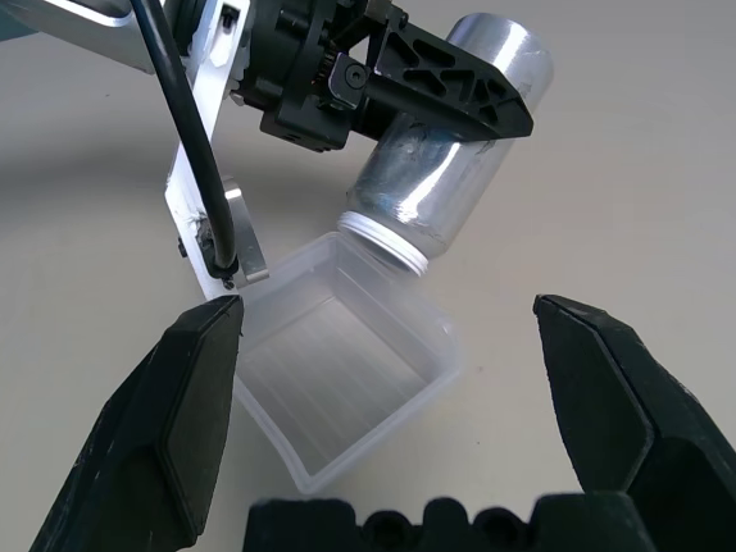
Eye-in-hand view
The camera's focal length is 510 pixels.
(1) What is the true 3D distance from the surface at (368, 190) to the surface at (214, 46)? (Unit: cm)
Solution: roughly 8.8 cm
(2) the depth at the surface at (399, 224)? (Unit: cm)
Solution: roughly 21.9 cm
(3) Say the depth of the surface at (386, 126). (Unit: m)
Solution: roughly 0.238 m
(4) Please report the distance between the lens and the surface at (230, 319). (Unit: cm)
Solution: roughly 11.2 cm
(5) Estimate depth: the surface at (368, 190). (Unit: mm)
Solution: roughly 226 mm
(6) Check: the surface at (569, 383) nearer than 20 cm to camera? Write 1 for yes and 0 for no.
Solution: 1
